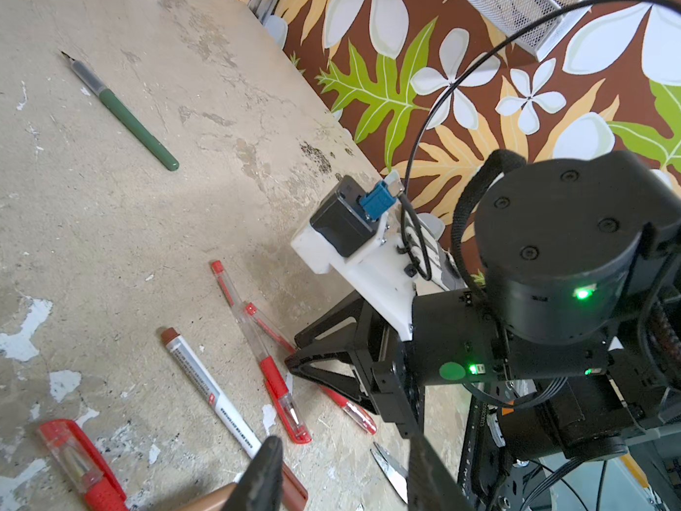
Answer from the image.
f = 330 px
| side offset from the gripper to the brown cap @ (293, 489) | 33 millimetres left |
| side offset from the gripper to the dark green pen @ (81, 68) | 223 millimetres left |
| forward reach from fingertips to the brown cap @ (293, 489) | 67 millimetres |
